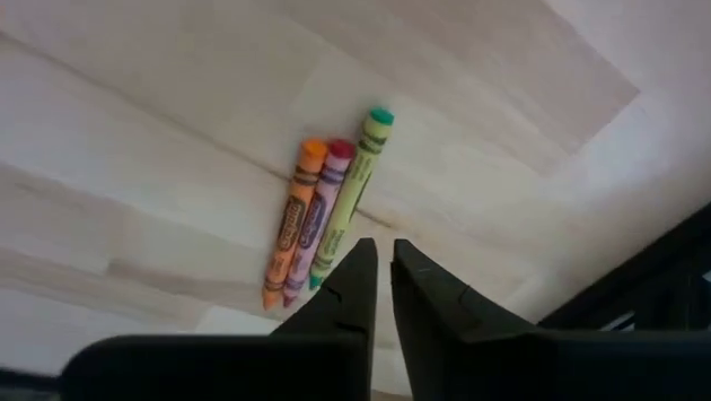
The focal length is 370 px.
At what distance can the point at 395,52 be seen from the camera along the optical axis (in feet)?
0.368

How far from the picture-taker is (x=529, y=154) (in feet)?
0.455

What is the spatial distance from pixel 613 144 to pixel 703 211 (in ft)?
0.217

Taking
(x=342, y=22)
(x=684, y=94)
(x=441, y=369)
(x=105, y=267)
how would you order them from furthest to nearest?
(x=105, y=267) > (x=684, y=94) > (x=342, y=22) > (x=441, y=369)

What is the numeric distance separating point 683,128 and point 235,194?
0.171m

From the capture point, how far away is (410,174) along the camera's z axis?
0.140 meters

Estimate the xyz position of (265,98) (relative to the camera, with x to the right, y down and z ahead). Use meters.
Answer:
(-0.029, -0.033, 0.118)

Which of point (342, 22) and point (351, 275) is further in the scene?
point (342, 22)

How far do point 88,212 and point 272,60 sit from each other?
0.310 feet

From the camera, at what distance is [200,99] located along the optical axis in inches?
4.57

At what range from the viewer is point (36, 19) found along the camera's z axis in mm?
99

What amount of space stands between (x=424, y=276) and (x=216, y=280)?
11.9 centimetres

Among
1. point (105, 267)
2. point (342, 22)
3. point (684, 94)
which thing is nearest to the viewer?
point (342, 22)

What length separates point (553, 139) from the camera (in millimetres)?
136

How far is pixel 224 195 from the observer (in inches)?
5.49

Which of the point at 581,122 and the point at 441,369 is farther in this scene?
the point at 581,122

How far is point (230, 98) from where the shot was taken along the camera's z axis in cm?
11.7

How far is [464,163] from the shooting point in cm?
13.9

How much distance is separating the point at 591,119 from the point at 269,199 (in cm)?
12.3

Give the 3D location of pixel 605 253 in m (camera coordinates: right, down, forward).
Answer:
(0.121, 0.026, 0.176)

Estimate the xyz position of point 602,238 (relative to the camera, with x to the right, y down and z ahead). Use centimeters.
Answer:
(11.5, 1.8, 17.0)

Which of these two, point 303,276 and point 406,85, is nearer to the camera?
point 406,85

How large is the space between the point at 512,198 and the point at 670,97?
0.207 ft
